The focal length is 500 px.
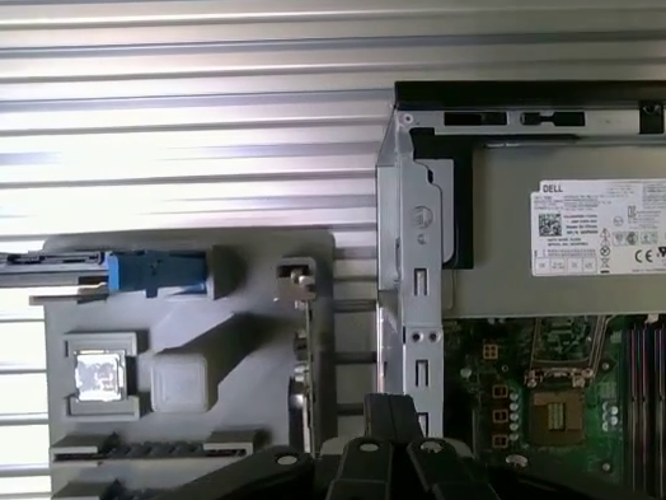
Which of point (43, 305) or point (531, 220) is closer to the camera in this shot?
point (531, 220)

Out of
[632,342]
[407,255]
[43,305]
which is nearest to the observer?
[407,255]

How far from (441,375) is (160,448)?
0.834 feet

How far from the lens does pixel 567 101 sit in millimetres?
209

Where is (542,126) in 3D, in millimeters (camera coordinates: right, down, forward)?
(89, -53, 210)

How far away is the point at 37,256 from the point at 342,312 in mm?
209

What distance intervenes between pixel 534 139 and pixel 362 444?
0.160m

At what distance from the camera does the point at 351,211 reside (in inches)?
14.89

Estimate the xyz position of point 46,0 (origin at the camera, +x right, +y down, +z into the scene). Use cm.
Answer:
(-21.6, -18.8, 38.7)

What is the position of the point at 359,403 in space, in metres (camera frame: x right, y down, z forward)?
(0.020, 0.116, 0.378)

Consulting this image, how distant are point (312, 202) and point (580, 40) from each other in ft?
0.778

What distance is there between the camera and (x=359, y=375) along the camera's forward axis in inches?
14.89

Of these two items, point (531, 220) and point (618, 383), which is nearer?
point (531, 220)

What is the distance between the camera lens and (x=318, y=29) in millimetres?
379

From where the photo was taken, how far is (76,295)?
253mm

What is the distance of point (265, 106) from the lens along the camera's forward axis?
381 mm

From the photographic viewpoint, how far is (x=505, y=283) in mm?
221

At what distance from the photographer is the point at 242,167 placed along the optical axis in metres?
0.382

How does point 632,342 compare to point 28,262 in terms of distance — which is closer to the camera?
point 28,262

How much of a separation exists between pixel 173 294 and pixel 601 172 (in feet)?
0.954

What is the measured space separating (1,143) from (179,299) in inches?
7.24

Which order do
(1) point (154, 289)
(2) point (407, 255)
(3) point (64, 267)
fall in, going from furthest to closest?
(1) point (154, 289)
(3) point (64, 267)
(2) point (407, 255)

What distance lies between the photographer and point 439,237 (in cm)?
20.7
